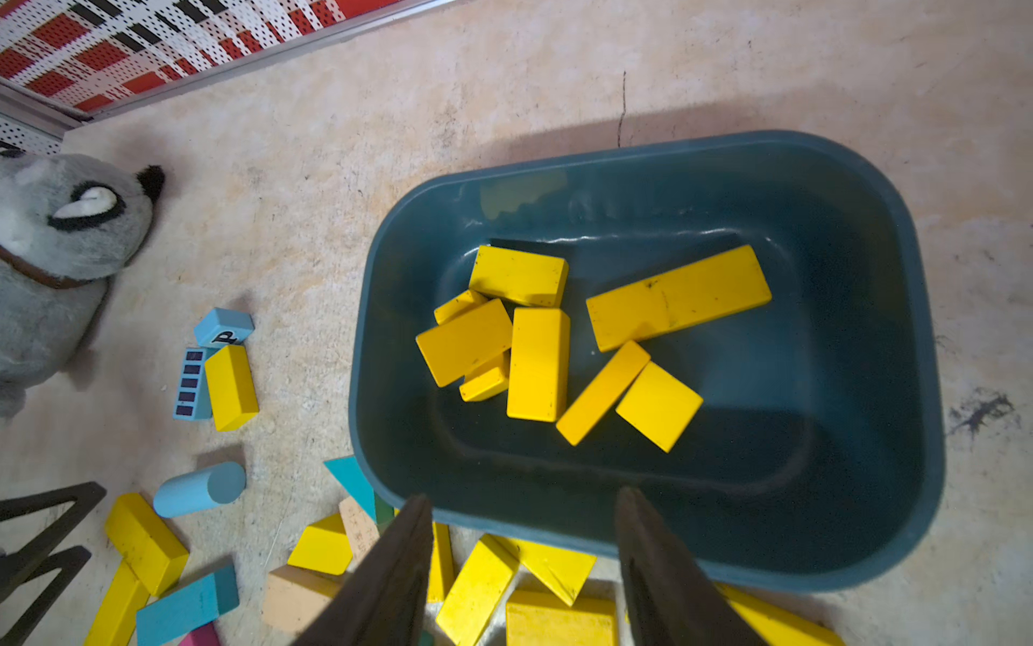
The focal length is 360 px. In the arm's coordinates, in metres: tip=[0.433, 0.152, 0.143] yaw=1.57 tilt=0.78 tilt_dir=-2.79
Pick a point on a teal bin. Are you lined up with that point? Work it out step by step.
Teal bin: at (921, 335)
Going straight down, the gripper lands at: (588, 469)
Error right in the image ≈ 0.126 m
Error up in the image ≈ 0.053 m
Image right, in the arm's axes = (cos(yaw), sin(yaw)) = (cos(1.57), sin(1.57)) = (0.001, 1.000)
Image up, in the arm's axes = (-sin(yaw), cos(yaw)) = (-1.000, 0.001)
Move = error right · image right + error up · image up = 0.126 · (0.001, 1.000) + 0.053 · (-1.000, 0.001) = (-0.053, 0.126) m
New position = tip + move = (0.433, 0.152) + (-0.053, 0.126) = (0.380, 0.278) m
Length of the move = √((-0.053)² + 0.126²) = 0.137 m
Lined up (within 0.02 m)? 0.137 ≥ 0.02, so no
